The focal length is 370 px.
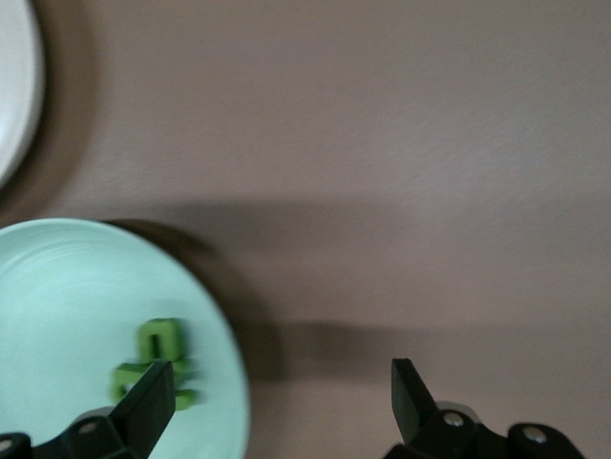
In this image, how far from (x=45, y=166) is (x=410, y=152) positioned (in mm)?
213

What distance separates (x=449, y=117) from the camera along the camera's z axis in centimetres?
19.4

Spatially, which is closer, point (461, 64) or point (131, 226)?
point (461, 64)

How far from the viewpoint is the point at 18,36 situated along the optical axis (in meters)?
0.201

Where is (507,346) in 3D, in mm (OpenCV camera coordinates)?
(110, 63, 201)

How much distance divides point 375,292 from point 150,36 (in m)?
0.191

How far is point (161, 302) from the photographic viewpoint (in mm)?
214

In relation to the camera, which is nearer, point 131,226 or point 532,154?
point 532,154

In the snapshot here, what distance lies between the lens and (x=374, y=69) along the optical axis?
7.69 inches

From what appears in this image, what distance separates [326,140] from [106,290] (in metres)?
0.156

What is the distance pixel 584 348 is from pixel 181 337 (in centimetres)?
22.2

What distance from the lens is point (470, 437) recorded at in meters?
0.096

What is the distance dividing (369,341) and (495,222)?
0.310ft

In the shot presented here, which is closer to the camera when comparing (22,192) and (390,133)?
(390,133)

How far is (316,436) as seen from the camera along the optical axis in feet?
0.712

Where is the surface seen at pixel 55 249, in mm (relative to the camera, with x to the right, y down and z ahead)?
(-145, 10, 211)

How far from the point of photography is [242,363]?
218 millimetres

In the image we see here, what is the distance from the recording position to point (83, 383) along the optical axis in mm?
225

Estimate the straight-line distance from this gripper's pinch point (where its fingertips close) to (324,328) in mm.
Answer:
51

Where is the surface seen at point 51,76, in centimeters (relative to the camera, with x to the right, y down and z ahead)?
(-15.0, -9.0, 21.3)

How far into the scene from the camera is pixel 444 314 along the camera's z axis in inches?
8.00

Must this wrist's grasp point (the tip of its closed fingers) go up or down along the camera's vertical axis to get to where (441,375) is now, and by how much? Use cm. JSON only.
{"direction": "down", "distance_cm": 2.1}

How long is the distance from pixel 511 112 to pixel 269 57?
13.1 cm

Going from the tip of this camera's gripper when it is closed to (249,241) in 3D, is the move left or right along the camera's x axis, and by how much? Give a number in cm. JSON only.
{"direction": "left", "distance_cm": 2.2}

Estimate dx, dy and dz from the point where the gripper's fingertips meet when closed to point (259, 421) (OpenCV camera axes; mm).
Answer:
(-18, 54, 56)
